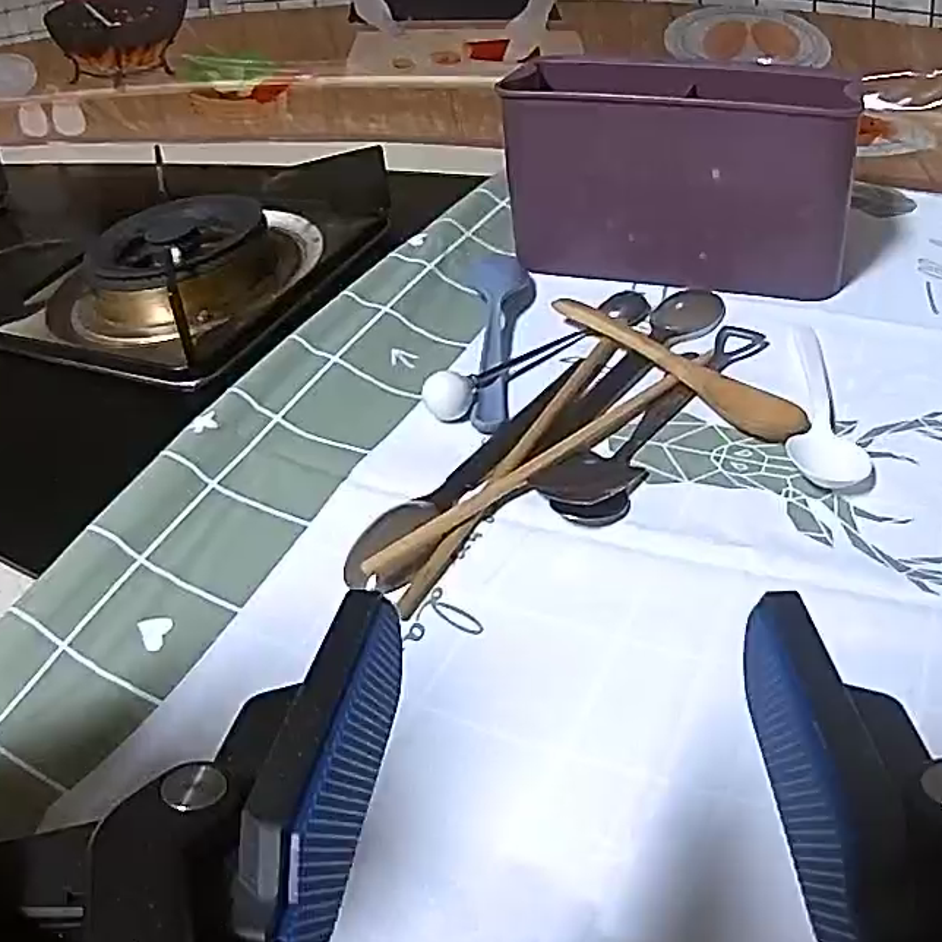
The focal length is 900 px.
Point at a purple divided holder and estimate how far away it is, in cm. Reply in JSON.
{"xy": [638, 170], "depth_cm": 45.3}
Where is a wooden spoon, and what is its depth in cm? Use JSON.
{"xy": [743, 408], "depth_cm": 38.3}
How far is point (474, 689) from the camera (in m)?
0.273
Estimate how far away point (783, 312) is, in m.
0.459
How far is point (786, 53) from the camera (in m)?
0.589
